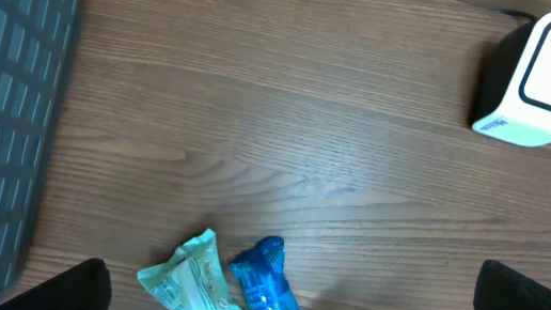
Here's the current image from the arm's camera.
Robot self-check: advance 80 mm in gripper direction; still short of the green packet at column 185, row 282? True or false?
true
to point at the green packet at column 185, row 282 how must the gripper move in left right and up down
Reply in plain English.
92 mm left and 167 mm down in the gripper frame.
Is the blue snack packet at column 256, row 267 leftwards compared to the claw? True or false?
true
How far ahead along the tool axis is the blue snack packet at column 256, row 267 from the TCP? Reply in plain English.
181 mm forward.
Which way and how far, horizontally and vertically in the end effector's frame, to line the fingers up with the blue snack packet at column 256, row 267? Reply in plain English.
To line the gripper up with the blue snack packet at column 256, row 267 in its own frame, it should move 29 mm left and 169 mm down.
